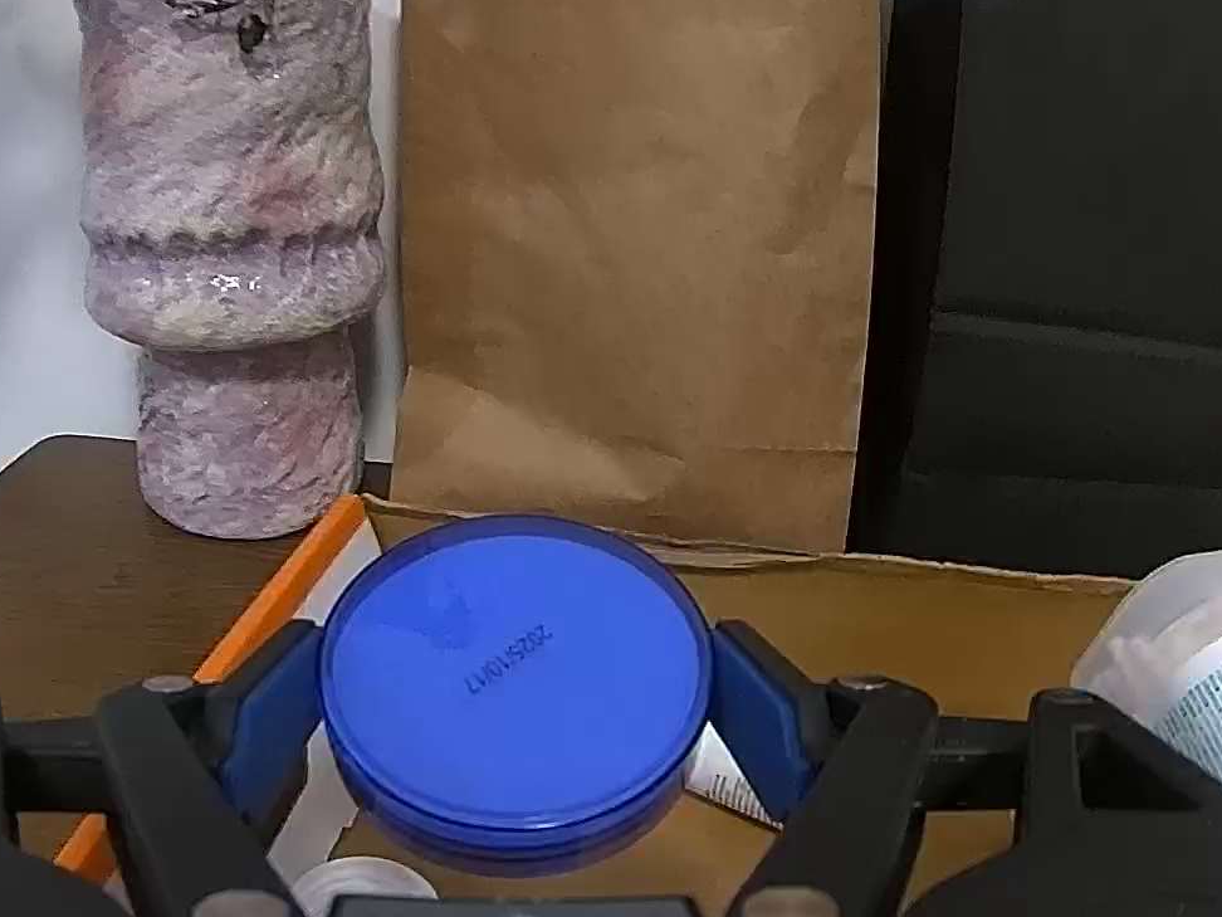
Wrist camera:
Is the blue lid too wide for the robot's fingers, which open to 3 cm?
yes
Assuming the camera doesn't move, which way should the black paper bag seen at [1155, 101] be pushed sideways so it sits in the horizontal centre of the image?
left
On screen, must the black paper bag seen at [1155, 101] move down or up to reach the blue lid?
down
